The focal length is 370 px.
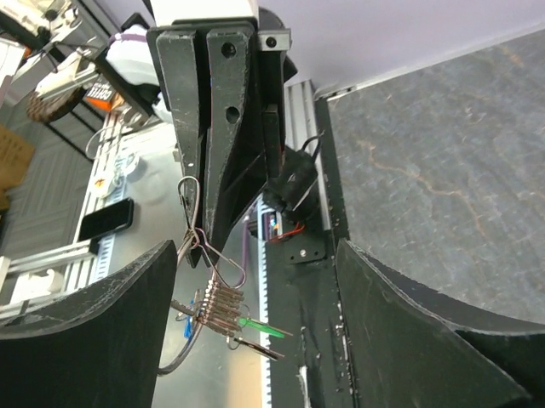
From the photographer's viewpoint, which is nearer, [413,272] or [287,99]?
[413,272]

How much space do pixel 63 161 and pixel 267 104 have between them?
2755 mm

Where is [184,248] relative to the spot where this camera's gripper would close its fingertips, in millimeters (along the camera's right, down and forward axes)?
(-38, 5, 37)

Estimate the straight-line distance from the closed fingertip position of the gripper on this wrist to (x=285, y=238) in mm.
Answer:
472

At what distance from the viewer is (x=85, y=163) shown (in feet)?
7.896

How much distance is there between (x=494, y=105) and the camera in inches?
23.77

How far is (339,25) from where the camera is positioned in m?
0.683

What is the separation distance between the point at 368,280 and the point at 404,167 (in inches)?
21.54

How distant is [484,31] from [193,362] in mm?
773

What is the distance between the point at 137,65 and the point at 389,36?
49.0cm

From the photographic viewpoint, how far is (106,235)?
78.8 cm

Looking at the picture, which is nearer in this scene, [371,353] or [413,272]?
[371,353]

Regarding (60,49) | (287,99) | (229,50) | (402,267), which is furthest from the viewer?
(287,99)

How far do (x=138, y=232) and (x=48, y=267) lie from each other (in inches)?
9.56

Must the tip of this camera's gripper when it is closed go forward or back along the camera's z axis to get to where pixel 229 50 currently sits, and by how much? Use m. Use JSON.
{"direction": "forward", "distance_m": 0.041}

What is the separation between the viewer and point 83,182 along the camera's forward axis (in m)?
2.321

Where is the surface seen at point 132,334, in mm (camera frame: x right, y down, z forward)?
(-37, 34, 94)

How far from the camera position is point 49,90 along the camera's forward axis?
3.928 ft

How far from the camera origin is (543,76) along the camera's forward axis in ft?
1.955

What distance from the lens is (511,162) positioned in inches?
21.62

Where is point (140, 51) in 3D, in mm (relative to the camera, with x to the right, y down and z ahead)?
(-159, -184, 436)

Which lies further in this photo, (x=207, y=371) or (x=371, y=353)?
(x=207, y=371)

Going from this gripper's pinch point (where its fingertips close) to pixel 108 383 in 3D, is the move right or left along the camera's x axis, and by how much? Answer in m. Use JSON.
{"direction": "left", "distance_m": 0.029}

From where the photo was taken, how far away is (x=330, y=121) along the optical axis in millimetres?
719

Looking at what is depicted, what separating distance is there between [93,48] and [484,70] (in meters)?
0.691

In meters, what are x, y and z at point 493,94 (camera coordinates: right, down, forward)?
(0.365, -0.181, 0.615)

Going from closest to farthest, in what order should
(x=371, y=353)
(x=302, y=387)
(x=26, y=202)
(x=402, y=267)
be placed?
(x=371, y=353) < (x=302, y=387) < (x=402, y=267) < (x=26, y=202)
